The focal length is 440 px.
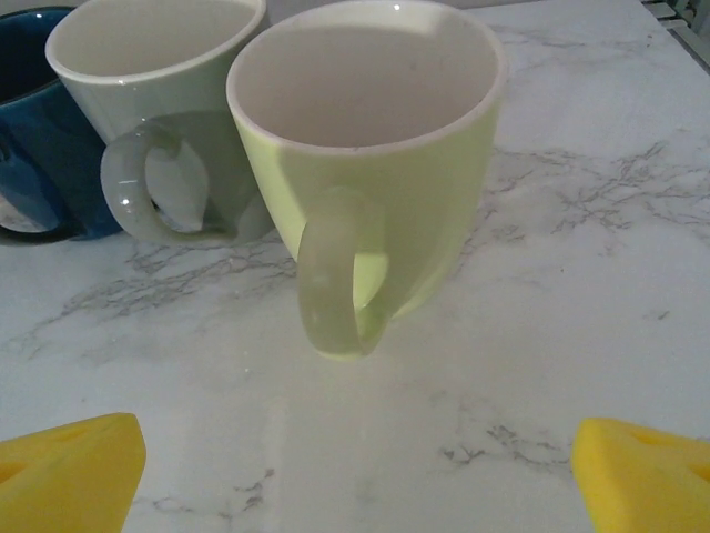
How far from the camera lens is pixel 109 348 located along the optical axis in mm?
198

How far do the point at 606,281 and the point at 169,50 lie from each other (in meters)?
0.223

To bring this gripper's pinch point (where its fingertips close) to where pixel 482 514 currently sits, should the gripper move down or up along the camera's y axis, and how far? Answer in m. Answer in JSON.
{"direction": "down", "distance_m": 0.047}

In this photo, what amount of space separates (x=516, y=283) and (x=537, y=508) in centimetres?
9.2

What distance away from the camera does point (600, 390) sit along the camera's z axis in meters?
0.167

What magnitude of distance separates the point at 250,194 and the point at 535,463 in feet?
0.512

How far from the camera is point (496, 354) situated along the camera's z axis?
17.9cm

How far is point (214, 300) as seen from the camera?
0.208 metres

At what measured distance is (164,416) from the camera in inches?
6.95

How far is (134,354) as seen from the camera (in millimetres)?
195

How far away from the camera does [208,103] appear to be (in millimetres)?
150

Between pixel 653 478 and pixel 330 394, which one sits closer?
pixel 653 478

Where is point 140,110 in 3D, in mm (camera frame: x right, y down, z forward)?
(-71, -53, 144)

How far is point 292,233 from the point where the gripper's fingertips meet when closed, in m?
0.069

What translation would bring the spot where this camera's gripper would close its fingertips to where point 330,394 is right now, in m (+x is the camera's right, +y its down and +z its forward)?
(-0.011, 0.014, 0.083)

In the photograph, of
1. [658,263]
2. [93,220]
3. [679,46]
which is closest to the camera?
[658,263]

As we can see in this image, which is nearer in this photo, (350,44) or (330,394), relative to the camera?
(350,44)

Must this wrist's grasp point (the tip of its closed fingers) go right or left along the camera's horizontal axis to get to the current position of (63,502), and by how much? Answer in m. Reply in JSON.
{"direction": "left", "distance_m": 0.048}

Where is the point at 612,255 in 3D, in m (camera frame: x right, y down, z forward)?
(0.121, -0.007, 0.203)

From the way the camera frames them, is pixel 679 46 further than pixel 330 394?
Yes

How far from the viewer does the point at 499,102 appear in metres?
0.115

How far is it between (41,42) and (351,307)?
0.234 metres

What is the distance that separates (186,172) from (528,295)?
15.3 centimetres

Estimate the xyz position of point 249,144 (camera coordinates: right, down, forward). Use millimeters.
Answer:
(-29, -34, 119)

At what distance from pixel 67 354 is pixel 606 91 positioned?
339 mm

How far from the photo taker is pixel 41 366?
0.195m

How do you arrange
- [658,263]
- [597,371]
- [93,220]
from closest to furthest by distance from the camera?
[597,371] → [658,263] → [93,220]
